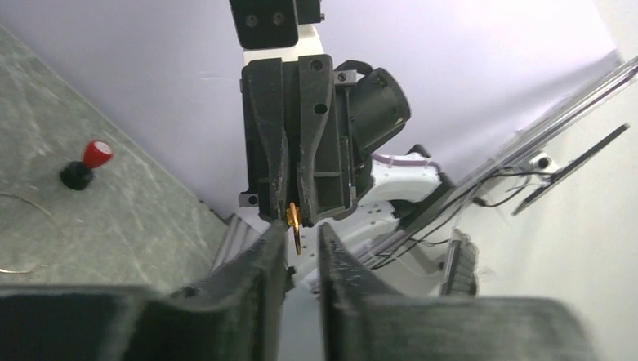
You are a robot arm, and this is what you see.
The surface at column 245, row 356: less than 10 centimeters from camera? (yes/no)
yes
Camera distance of the surface at column 377, row 76?
around 30.5 centimeters
Guess how far the surface at column 631, row 286 is from the lens.
around 112.1 centimeters
How much distance separates the camera from the surface at column 145, row 344?
around 3.6 centimeters
Tell me the distance between the camera and the surface at column 54, row 238.
around 43.3 centimeters
Camera-wise, the surface at column 282, row 252 or the surface at column 66, row 188, which is closer?
the surface at column 282, row 252
